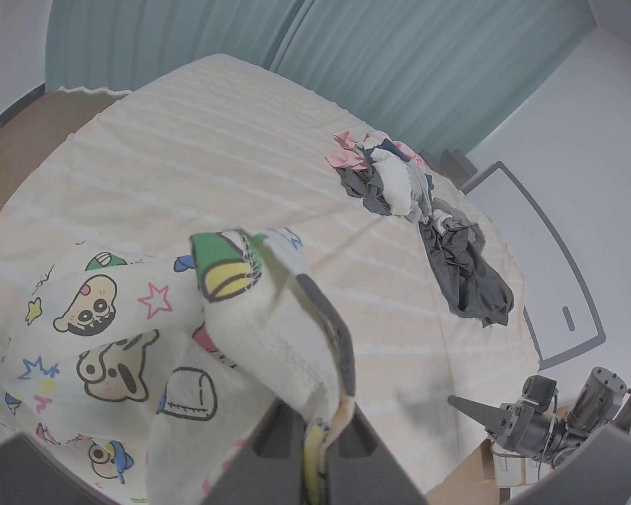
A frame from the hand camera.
**Question:** How far is the point at (471, 383) to the point at (309, 139) (centimeters)? Answer in a sentence.
**Answer:** The distance of the point at (471, 383) from the point at (309, 139) is about 70.6 centimeters.

**Question:** Does the point at (181, 152) lie beyond 60 centimeters of the camera?
**Answer:** Nope.

**Question:** what depth is the point at (325, 275) at
Report lengths in centimeters. Answer in a sentence.
**Answer:** From the viewpoint of this photo, the point at (325, 275) is 29.0 centimeters away.

**Question:** Please report the distance between the lens and the point at (309, 139). Report lengths in centimeters. Answer in a sentence.
**Answer:** The distance from the camera to the point at (309, 139) is 53.7 centimeters.

**Question:** Report the depth value at the point at (471, 383). Report lengths in centimeters. Answer in a sentence.
**Answer:** From where the picture was taken, the point at (471, 383) is about 33.3 centimeters away.

**Question:** Which is the more faraway one, the point at (369, 292) or the point at (214, 213)? Answer in a sentence.
**Answer:** Of the point at (369, 292) and the point at (214, 213), the one farther from the camera is the point at (369, 292).

